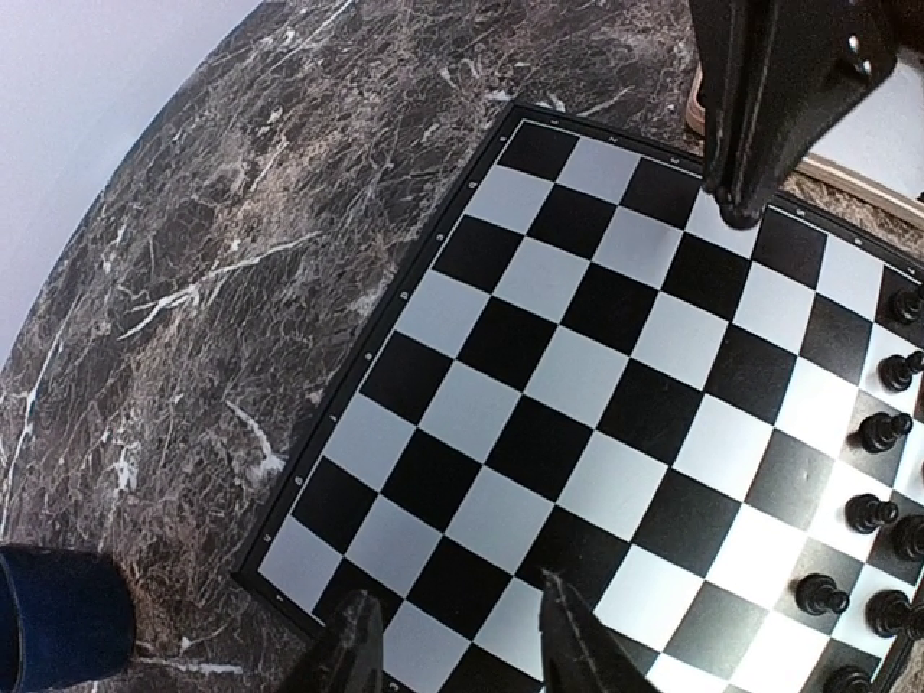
The straight-line distance between the gripper tips and the board located at (x=604, y=389) is 0.114 m.
Along the gripper's own axes, the blue cup is offset from the fingertips by 0.207 m to the left, 0.110 m down and 0.051 m forward.
For the TCP to aim directly at the small black pawn located at (x=819, y=598), the required in-plane correction is 0.130 m to the right and 0.047 m down.
The left-right offset of the tiny pawn located at (x=868, y=513) with respect to the end effector is 0.154 m to the right.
The approach depth from the fingertips to the small black pawn located at (x=819, y=598) is about 0.018 m.
